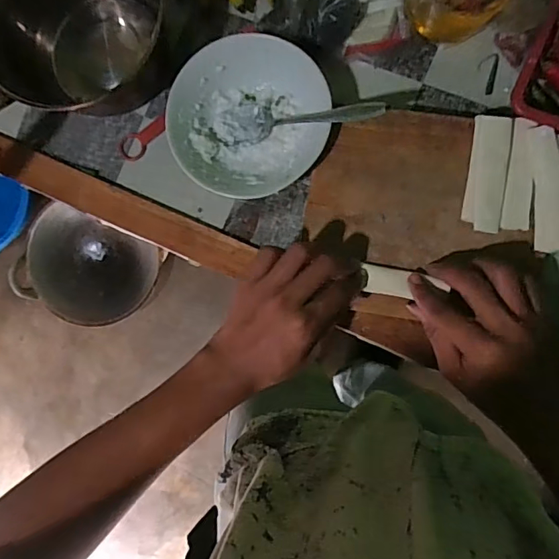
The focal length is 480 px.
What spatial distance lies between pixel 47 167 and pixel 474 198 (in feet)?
1.42

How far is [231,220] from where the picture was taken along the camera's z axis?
50.2 cm

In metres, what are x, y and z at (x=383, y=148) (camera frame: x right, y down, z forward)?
(0.097, -0.122, 0.452)

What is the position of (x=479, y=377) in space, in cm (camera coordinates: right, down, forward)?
(15.7, 7.7, 38.1)

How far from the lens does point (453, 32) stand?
462 mm

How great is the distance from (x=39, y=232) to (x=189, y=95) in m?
1.01

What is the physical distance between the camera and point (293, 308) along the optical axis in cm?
38.4

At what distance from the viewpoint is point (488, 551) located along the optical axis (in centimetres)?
32.3

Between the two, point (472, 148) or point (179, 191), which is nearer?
point (472, 148)

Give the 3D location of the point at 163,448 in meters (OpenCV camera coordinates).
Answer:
(-0.092, 0.134, 0.386)

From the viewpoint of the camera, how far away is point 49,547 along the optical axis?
1.116ft

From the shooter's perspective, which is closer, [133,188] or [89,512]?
[89,512]

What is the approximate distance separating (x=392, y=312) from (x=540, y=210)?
0.518ft

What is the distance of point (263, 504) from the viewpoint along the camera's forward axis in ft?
1.24

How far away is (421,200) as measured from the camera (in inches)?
17.56

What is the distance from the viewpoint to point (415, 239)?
446mm

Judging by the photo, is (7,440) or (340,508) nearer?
(340,508)

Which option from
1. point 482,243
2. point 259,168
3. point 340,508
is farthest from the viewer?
point 259,168

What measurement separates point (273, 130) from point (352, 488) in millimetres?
332

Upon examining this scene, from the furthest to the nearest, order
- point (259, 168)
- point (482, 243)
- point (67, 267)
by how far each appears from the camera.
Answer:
point (67, 267), point (259, 168), point (482, 243)

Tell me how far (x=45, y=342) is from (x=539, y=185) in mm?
1379

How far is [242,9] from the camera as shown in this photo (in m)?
0.50

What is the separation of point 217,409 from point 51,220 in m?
1.10
